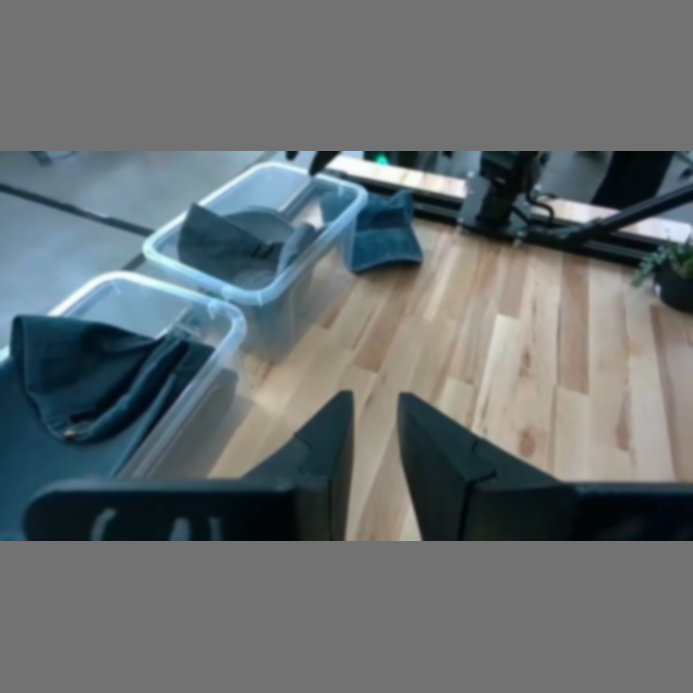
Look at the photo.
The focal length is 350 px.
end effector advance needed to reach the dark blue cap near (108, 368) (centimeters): 23.2
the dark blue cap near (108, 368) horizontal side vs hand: left
